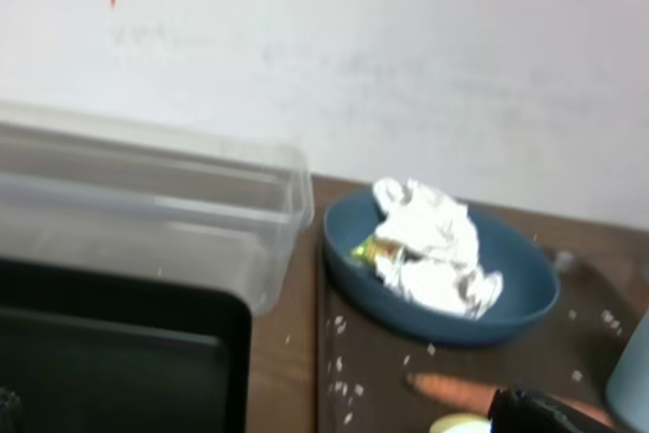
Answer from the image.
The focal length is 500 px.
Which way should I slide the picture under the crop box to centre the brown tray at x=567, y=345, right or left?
Left

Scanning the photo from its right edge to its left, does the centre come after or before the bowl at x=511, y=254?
After

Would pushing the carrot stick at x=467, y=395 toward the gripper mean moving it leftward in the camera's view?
Yes

